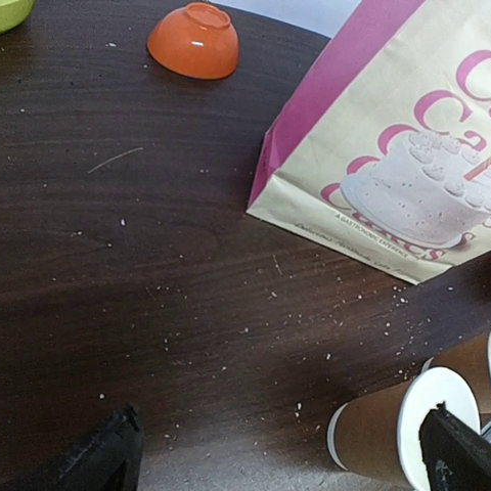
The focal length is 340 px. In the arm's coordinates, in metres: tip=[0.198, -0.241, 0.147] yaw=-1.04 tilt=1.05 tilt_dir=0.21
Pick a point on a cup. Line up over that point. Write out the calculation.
Cup: at (374, 442)
Going straight down, the gripper lands at: (180, 429)
Offset right in the image ≈ 0.106 m
Offset up in the image ≈ -0.008 m
Image right, in the arm's axes = (cos(yaw), sin(yaw)) = (cos(-1.04), sin(-1.04)) = (0.506, -0.862)
Image up, in the arm's axes = (-sin(yaw), cos(yaw)) = (0.862, 0.506)
Move = offset right × image right + offset up × image up = 0.106 × (0.506, -0.862) + (-0.008) × (0.862, 0.506) = (0.047, -0.095) m
New position = tip + move = (0.198, -0.241) + (0.047, -0.095) = (0.245, -0.336) m
Distance to move = √(0.047² + (-0.095)²) = 0.106 m
Lined up already (within 0.02 m)? 0.106 ≥ 0.02, so no
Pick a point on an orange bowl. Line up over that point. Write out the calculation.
Orange bowl: at (194, 43)
Going straight down, the gripper lands at: (180, 429)
Offset right in the image ≈ -0.059 m (measured parallel to the ground, though from here the point appears right of the landing spot)
Offset up in the image ≈ 0.357 m
Image right, in the arm's axes = (cos(yaw), sin(yaw)) = (cos(-1.04), sin(-1.04)) = (0.506, -0.862)
Image up, in the arm's axes = (-sin(yaw), cos(yaw)) = (0.862, 0.506)
Move = offset right × image right + offset up × image up = -0.059 × (0.506, -0.862) + 0.357 × (0.862, 0.506) = (0.278, 0.231) m
New position = tip + move = (0.198, -0.241) + (0.278, 0.231) = (0.476, -0.010) m
Distance to move = √(0.278² + 0.231²) = 0.361 m
Lined up already (within 0.02 m)? 0.361 ≥ 0.02, so no
